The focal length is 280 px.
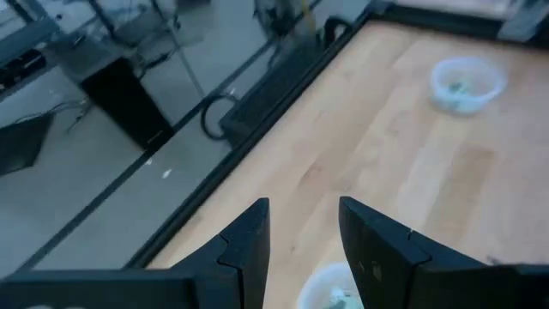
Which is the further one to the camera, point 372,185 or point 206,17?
point 206,17

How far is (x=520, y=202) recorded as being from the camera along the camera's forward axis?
380 mm

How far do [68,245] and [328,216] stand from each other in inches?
64.00

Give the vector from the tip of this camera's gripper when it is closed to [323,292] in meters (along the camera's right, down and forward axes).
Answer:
(0.046, 0.142, 0.221)

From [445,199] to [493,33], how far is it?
0.42 metres

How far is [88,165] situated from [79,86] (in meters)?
0.63

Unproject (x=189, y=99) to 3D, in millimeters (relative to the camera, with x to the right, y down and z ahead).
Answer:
(-640, -422, 2024)

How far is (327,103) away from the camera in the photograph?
0.55 m

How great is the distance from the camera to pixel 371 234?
0.253 ft

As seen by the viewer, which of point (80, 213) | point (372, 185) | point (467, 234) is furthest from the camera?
point (80, 213)

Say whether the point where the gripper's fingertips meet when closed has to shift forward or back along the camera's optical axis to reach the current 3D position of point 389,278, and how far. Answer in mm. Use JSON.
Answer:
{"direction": "back", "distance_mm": 42}

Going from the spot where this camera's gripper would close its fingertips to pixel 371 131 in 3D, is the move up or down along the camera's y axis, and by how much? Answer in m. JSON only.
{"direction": "up", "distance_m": 0.066}

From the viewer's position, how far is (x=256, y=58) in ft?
7.11

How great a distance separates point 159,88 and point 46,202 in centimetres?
106.6

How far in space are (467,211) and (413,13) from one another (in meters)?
0.51

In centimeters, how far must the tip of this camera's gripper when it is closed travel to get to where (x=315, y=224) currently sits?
31.7

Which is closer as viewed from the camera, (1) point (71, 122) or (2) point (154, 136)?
(2) point (154, 136)

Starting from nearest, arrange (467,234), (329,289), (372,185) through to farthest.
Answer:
1. (329,289)
2. (467,234)
3. (372,185)

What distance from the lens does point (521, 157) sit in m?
0.42

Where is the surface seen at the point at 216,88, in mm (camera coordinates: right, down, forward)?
(-443, -507, 2041)

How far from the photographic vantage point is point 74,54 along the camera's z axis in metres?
1.51

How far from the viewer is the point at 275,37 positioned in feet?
6.11

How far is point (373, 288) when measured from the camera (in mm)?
77

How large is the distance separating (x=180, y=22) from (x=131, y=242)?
2.27m

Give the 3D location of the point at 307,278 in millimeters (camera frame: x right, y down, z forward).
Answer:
(41, 161, 370)

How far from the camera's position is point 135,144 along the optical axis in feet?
5.96

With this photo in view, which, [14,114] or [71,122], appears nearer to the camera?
[71,122]
